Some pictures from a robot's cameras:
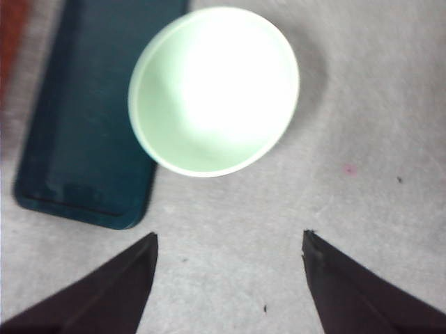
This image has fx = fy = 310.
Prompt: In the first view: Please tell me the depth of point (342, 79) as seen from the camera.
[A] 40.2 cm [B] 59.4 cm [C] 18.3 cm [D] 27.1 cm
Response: D

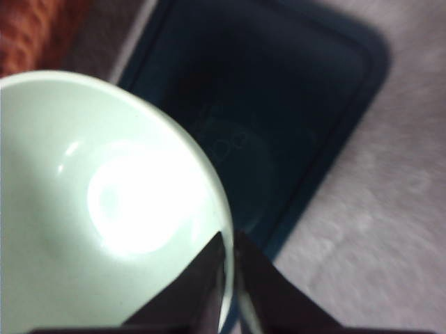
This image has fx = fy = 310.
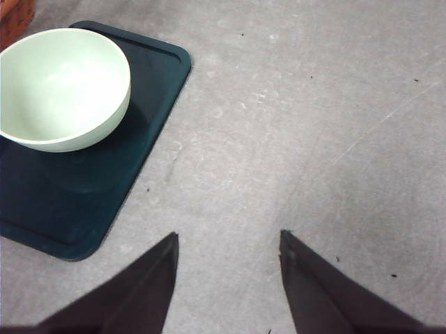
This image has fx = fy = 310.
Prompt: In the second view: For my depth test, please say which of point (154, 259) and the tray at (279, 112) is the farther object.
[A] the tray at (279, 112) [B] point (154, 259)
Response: A

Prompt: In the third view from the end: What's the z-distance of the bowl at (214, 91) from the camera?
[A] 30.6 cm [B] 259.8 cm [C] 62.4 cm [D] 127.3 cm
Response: A

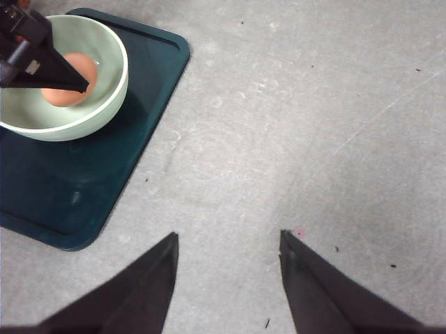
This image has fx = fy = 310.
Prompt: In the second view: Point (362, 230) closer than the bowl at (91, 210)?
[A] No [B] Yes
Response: A

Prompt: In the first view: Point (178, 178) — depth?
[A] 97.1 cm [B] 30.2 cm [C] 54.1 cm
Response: B

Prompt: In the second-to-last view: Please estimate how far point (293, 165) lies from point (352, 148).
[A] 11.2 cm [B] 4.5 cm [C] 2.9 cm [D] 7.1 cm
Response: D

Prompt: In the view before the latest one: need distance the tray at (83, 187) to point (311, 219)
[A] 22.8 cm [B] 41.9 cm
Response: A

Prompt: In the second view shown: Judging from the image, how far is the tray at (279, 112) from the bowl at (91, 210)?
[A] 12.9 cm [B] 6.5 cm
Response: A

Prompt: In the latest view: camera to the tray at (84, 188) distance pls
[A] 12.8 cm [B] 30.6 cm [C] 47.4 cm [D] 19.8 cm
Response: B

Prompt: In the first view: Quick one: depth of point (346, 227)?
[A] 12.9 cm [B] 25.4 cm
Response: B

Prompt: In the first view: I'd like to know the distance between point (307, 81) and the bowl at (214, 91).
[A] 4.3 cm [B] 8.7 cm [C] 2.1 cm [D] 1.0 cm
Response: B

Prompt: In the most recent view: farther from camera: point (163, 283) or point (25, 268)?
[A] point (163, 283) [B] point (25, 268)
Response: B

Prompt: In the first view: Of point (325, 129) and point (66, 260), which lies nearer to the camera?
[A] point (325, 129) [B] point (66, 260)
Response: A

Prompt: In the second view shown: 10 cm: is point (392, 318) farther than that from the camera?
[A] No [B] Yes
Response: B

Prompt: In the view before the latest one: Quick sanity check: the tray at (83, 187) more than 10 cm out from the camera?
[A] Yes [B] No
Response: A

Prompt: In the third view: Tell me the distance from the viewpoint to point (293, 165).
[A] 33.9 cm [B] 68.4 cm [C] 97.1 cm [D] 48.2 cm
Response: A

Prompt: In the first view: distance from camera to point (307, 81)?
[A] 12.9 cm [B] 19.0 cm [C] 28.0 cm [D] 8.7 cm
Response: C

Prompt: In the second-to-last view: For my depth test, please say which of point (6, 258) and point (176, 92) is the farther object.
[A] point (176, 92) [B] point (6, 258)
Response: A

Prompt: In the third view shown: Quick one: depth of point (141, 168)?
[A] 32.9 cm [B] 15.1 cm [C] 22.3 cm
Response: A

